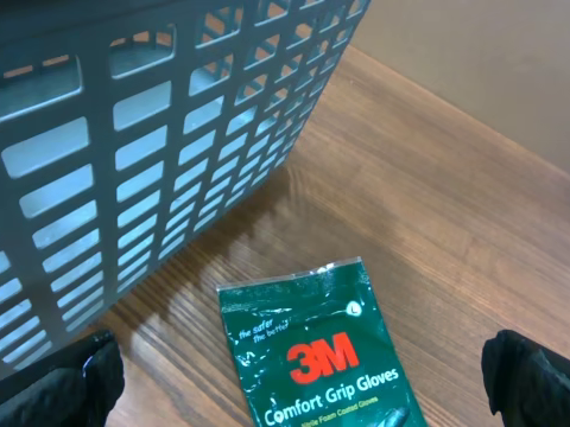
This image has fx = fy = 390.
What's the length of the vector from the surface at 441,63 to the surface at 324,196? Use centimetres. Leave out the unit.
37.0
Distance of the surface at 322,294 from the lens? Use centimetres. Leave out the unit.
34.3
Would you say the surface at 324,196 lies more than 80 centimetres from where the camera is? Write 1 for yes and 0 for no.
0
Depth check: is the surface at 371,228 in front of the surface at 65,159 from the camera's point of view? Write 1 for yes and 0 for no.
0
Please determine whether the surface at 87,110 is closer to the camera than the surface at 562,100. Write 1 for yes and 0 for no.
1
